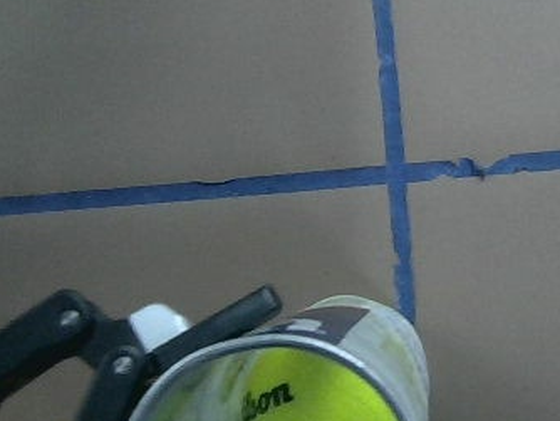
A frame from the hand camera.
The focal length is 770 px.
(1) For this image, determine the depth of the spot at (36, 188). [inches] Leave out the unit.
Solution: 17.6
(2) What is the distance between the camera and the spot at (9, 379), in inches? Leave out the unit.
Solution: 8.3
(3) Report the depth value at the spot at (527, 242). [inches] Leave out the unit.
Solution: 15.2
(4) What's the z-distance of the spot at (207, 72) from the camera, in inches? Leave out the unit.
Solution: 16.9
(5) If I'm looking through this camera, how far away is the spot at (441, 31), in inches? Leave out the unit.
Solution: 15.9
(6) How far into the scene is the spot at (188, 54), counting from the camera, in inches? Leave out the unit.
Solution: 17.1
